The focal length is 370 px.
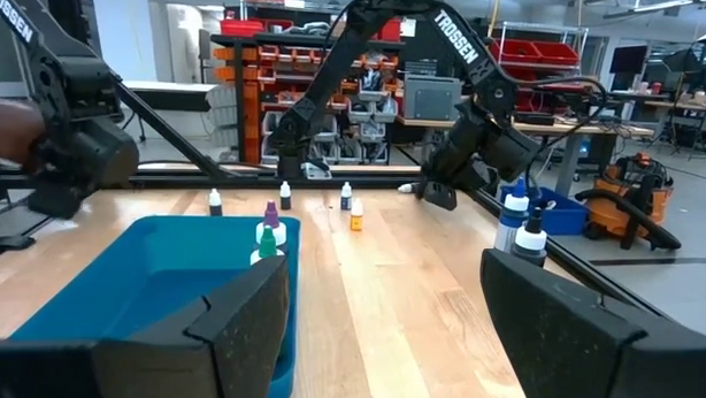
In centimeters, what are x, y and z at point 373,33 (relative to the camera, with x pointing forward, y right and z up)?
(62.9, 3.4, 27.9)

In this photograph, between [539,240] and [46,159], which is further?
[46,159]

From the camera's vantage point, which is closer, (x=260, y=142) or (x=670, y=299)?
(x=670, y=299)

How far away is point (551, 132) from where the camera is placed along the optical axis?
2.521m

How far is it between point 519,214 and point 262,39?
7.111ft

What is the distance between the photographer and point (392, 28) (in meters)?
2.205

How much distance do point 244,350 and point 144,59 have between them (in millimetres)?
4850

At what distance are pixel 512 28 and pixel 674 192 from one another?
8.165 feet

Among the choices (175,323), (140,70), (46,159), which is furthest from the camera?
(140,70)

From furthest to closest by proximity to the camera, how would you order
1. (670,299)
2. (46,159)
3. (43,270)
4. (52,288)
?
1. (670,299)
2. (46,159)
3. (43,270)
4. (52,288)

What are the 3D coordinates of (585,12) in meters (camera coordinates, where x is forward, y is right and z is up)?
(4.332, 2.726, 2.188)

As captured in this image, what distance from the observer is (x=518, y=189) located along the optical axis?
1.559 ft

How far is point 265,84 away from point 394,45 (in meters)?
0.821

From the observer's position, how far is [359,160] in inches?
92.59

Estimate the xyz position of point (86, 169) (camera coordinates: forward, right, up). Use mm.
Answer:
(454, -330, 36)

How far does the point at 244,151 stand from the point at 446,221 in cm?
231.7

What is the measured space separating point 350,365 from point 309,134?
1.623ft

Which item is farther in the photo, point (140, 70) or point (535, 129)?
point (140, 70)

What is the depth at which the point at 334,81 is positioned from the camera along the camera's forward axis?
679 millimetres

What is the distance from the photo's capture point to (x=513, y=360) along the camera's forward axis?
8.9 cm

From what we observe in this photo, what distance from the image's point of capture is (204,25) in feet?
13.215

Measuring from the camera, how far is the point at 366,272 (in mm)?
468

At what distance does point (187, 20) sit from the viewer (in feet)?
13.107
